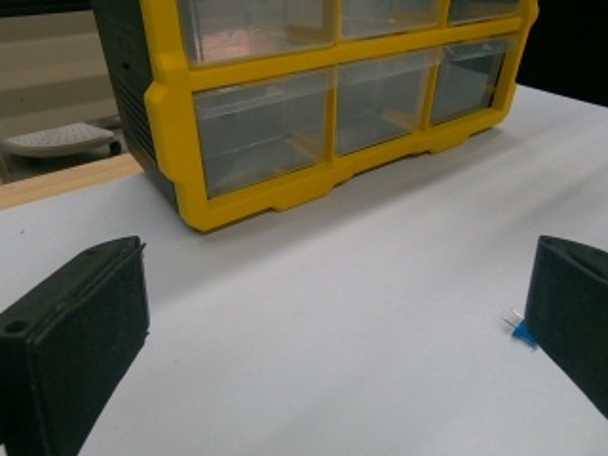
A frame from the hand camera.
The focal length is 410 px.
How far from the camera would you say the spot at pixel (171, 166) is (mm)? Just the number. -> 261
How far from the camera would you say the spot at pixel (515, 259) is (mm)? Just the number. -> 293
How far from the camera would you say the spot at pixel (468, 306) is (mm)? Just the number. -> 255
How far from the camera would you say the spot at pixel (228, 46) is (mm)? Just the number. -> 256
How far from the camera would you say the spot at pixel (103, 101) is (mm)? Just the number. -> 1246
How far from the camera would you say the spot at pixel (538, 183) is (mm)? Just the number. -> 383
